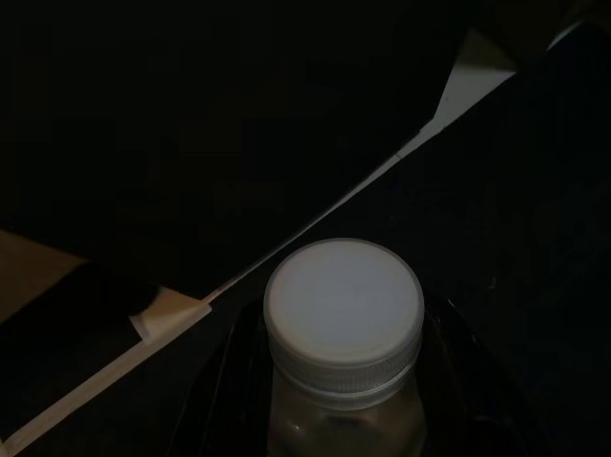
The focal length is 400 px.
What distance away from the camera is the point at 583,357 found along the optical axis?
1.809 ft

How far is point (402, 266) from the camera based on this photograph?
0.090 metres

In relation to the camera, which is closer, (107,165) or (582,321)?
(107,165)

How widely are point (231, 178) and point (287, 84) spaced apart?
0.102 meters

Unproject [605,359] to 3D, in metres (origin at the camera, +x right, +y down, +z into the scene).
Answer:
(0.409, 0.179, 0.547)

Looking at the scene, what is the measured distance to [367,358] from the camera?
74mm

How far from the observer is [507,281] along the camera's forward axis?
59.4cm

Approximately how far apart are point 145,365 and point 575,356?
2.069ft

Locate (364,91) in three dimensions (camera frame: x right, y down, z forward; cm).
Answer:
(5.8, -13.5, 39.2)

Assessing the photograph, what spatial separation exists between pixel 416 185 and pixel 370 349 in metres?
0.611

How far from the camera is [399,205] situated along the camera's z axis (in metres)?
0.648

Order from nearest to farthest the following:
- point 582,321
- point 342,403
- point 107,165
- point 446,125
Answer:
point 342,403 → point 107,165 → point 582,321 → point 446,125

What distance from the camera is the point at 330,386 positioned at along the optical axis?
0.251ft

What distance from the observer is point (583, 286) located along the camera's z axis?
57.6 cm

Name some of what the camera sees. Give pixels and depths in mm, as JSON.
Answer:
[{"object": "white screw cap", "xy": [344, 308], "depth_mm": 80}]

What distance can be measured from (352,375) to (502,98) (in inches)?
28.91

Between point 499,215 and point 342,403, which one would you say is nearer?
point 342,403

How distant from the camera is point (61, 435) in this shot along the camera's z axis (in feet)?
2.037
